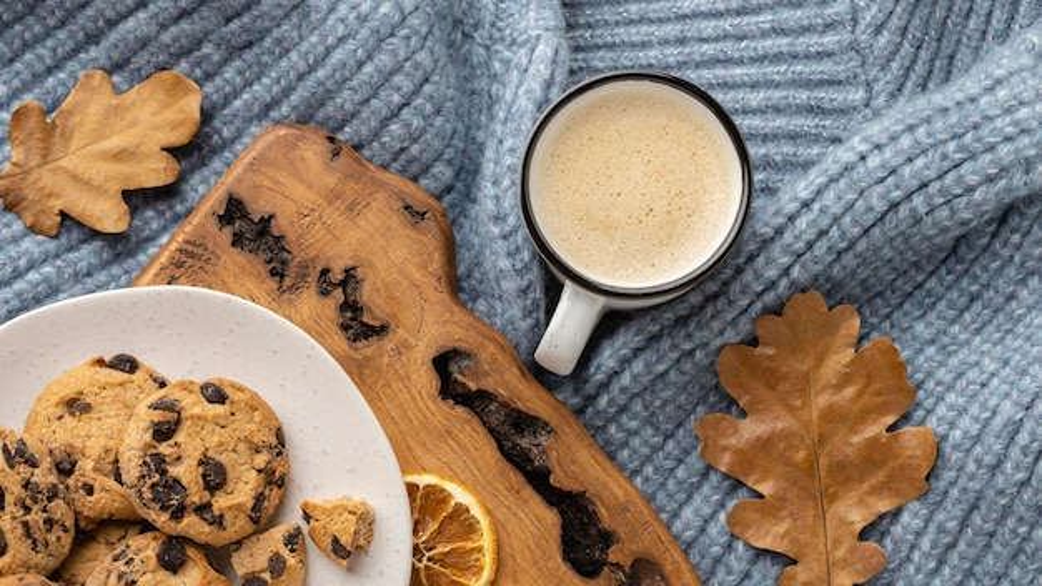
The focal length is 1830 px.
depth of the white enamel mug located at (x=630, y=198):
70 centimetres
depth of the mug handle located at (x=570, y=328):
70 centimetres
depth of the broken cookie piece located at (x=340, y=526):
66 centimetres
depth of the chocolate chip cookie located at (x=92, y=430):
67 centimetres
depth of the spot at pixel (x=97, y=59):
75 centimetres
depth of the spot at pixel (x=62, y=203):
74 centimetres
